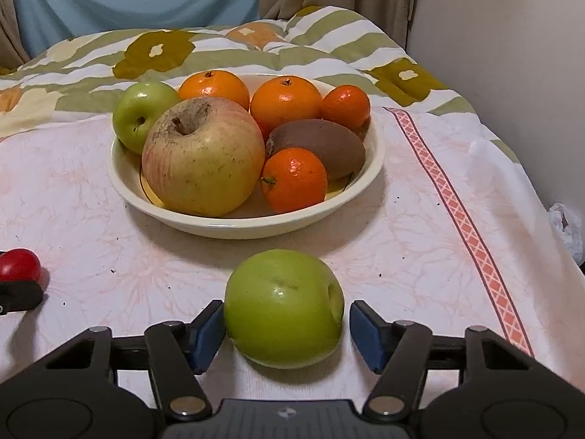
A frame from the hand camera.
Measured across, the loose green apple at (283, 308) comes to 4 cm.
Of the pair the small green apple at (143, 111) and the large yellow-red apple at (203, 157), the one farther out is the small green apple.
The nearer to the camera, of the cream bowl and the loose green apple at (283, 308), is the loose green apple.
